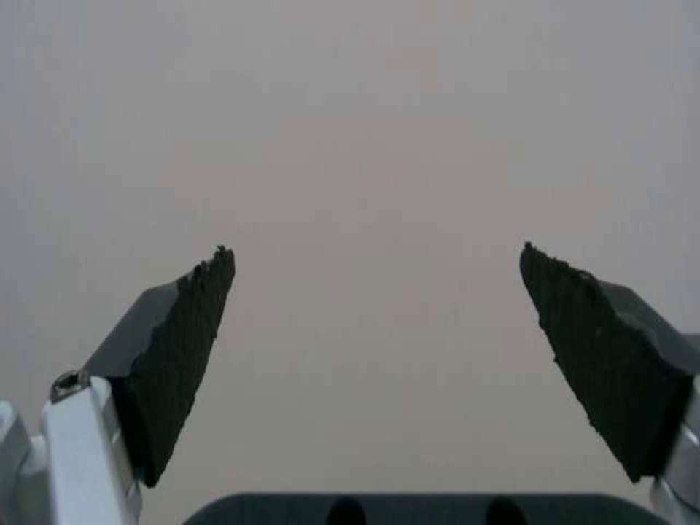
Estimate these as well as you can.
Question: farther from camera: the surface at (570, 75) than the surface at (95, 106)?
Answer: Yes.

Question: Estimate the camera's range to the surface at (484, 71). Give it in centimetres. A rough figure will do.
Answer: 75 cm.

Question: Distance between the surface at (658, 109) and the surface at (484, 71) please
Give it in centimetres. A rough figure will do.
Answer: 32 cm.

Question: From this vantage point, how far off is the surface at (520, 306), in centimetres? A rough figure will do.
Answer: 70 cm.

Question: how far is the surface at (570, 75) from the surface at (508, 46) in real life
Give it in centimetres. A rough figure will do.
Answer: 13 cm.

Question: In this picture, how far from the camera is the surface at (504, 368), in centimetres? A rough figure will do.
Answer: 70 cm.

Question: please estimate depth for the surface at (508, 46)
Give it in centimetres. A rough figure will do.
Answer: 74 cm.

